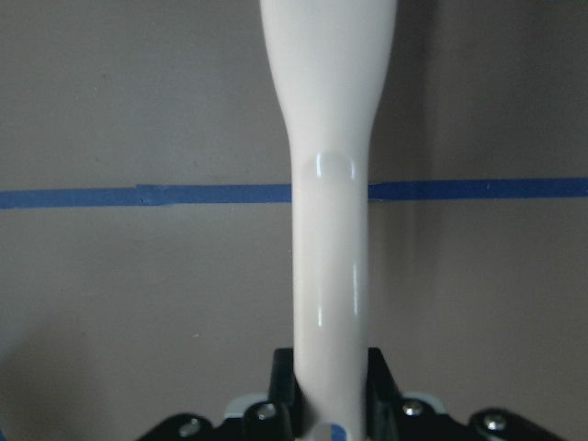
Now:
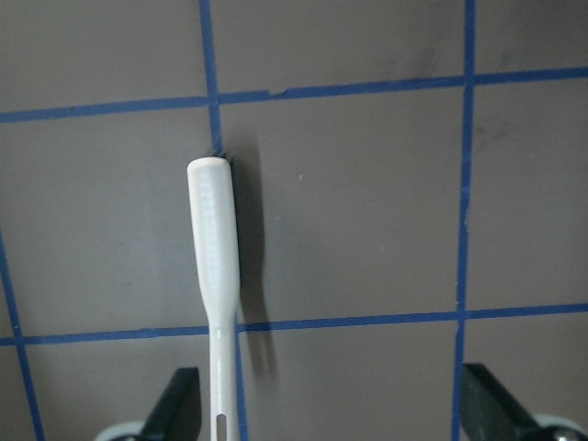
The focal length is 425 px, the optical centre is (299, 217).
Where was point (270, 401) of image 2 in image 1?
[400, 344]
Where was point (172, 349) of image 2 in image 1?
[205, 232]
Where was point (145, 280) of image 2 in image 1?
[142, 66]
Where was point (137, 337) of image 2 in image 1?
[130, 204]
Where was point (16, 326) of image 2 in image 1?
out of view
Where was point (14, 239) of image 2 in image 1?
out of view
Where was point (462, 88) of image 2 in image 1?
out of view
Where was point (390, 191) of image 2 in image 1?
out of view
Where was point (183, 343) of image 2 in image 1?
[229, 220]
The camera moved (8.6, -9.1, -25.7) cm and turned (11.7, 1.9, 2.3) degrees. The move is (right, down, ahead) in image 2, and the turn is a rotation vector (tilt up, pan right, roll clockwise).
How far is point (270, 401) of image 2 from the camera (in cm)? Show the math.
In image 1: (400, 344)
Lens distortion: small
Corrected for the turn = (400, 344) rotated by (-11.7, -1.9, -2.3) degrees = (400, 440)
Parallax in x = 400 - 270 = 130 px
Pixels from centre = 400 - 299 = 101 px
Depth = (focal length * move right - pixels from centre * move ahead) / parallax = (425 * 8.6 - 101 * (-25.7)) / 130 = (3655 - (-2595.7)) / 130 = 6250.7 / 130 = 48.1 cm
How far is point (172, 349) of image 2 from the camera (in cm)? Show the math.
In image 1: (205, 232)
Lens distortion: small
Corrected for the turn = (205, 232) rotated by (-11.7, -1.9, -2.3) degrees = (190, 326)
Parallax in y = 326 - 349 = -23 px
Pixels from centre = 326 - 217 = 109 px
Depth = (focal length * move down - pixels from centre * move ahead) / parallax = (425 * (-9.1) - 109 * (-25.7)) / (-23) = (-3867.5 - (-2801.3)) / (-23) = -1066.2 / (-23) = 46.4 cm
